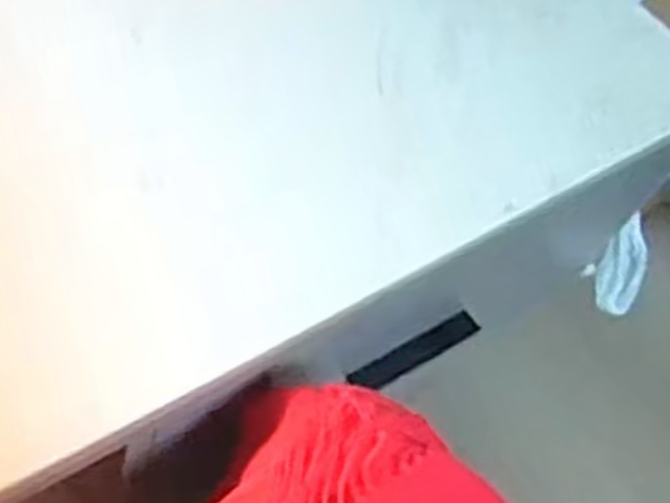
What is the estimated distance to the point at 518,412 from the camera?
42.44 inches

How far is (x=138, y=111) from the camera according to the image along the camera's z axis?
0.685 m

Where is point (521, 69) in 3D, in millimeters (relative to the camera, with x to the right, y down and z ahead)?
(121, -126, 682)

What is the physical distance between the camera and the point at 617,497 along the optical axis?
3.522 ft

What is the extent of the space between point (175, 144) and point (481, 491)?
315mm

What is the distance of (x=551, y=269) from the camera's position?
104.4 centimetres

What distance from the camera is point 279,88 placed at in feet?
2.257

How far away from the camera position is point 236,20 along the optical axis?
28.41 inches

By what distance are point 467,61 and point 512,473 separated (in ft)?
1.794

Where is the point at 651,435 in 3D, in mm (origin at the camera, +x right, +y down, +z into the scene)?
(301, 177, 1066)

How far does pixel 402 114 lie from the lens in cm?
65.8

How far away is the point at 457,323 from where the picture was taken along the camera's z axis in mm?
771

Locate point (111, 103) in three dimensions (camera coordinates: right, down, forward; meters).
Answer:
(-0.167, -0.110, 0.684)

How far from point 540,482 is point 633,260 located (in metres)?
0.260

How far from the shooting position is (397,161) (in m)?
0.638
